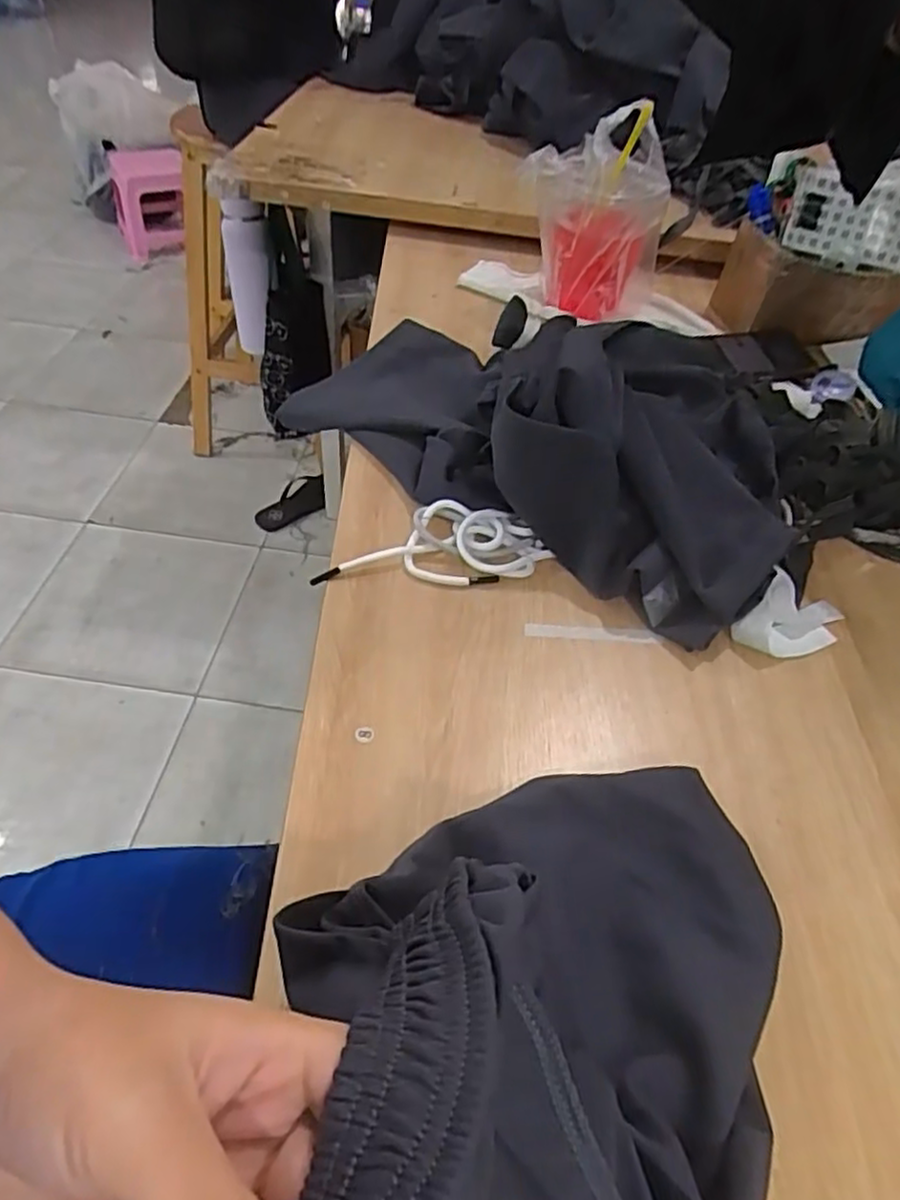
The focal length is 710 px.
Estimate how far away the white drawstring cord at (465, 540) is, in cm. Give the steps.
Opposite edges: (320, 573), (530, 576)
Actual size ≈ 15.8 cm
Apparent size = √((530 - 320)² + (576 - 573)²) = 210 px
Depth = focal length × actual size / apparent size = 710 × 15.8 / 210 = 53.4 cm
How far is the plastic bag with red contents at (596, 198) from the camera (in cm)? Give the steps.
Opposite edges: (602, 118), (630, 313)
Actual size ≈ 20.9 cm
Apparent size = √((630 - 602)² + (313 - 118)²) = 197 px
Depth = focal length × actual size / apparent size = 710 × 20.9 / 197 = 75.3 cm
